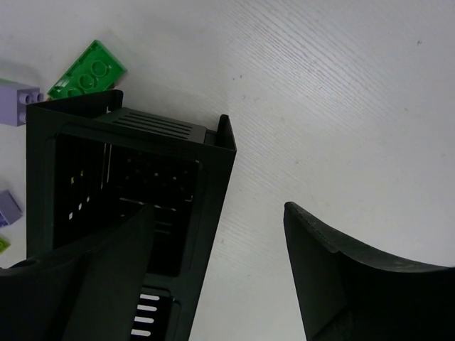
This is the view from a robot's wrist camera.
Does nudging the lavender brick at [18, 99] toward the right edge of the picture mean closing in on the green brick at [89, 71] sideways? yes
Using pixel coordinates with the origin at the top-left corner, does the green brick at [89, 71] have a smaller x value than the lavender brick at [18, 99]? no
